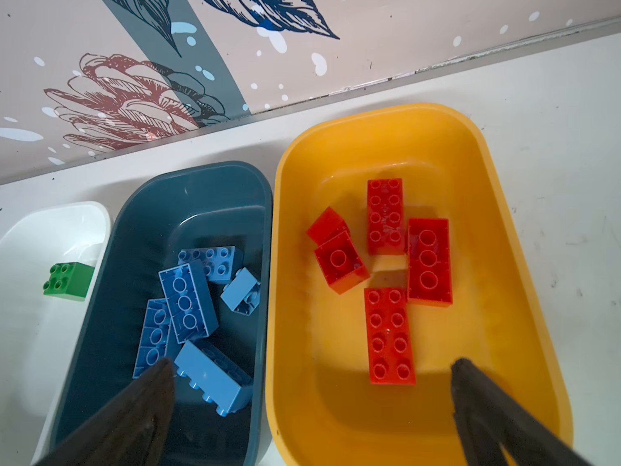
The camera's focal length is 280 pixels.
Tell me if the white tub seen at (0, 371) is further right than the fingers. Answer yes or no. no
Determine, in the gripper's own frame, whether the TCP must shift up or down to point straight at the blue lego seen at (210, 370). It's down in the gripper's frame.
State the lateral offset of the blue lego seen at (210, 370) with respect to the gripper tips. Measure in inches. 3.1 inches left or so.
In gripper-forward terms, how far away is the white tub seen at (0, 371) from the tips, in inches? 5.3 inches.
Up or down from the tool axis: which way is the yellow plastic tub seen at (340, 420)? It's down.
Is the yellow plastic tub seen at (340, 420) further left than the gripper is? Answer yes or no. no
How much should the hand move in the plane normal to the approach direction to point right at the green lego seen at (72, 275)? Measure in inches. It's 9.9 inches left and 3.9 inches down.
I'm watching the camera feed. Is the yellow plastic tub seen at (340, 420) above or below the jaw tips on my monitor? The yellow plastic tub seen at (340, 420) appears below the jaw tips in the camera image.
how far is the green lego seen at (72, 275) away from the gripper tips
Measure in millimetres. 321 millimetres from the fingertips.
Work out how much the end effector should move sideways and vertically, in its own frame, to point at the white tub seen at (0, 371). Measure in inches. The gripper should go 13.0 inches left and 7.3 inches down.
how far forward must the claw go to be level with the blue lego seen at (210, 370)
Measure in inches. It's 3.4 inches.
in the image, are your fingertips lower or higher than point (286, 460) The fingertips are higher in the image.
